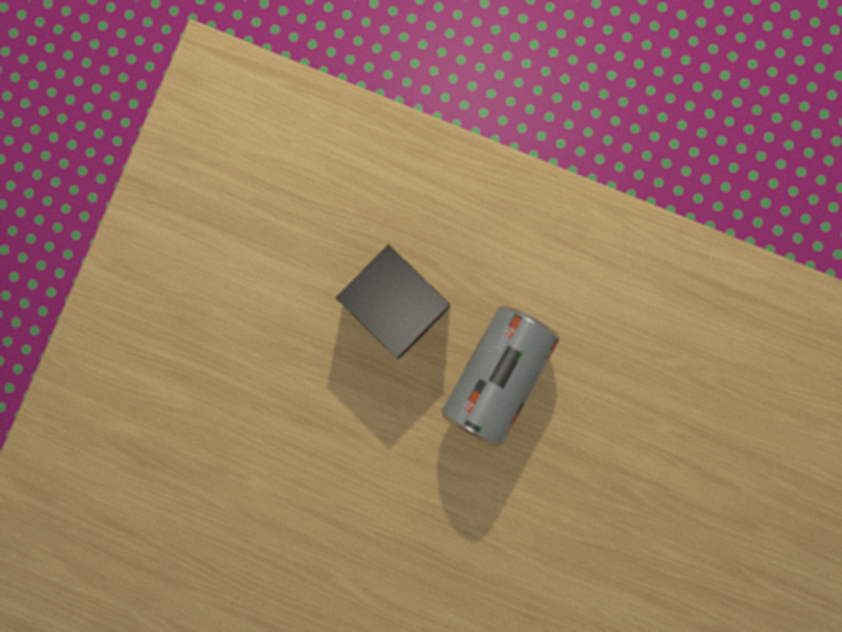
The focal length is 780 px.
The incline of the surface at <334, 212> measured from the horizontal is 0°.
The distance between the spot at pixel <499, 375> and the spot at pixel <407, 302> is 0.109 metres.
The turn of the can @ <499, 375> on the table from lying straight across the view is 61°.
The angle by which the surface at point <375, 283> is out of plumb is 90°.
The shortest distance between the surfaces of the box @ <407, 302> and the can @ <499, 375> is 0.041 metres.
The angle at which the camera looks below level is 86°.
